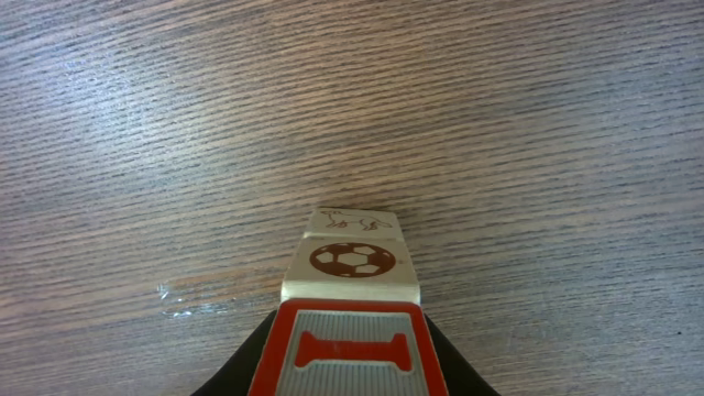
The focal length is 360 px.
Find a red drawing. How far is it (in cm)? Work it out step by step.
Position in the image: (350, 260)
Edges: (310, 259), (395, 259)
Size in pixels = 395 - 310 = 85 px
Physical size ≈ 2.3 cm
Depth = focal length · physical size / size in pixels = 360 · 2.3 / 85 = 9.7 cm
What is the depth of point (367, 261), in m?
0.10
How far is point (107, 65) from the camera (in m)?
0.12
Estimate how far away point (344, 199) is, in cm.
13.5
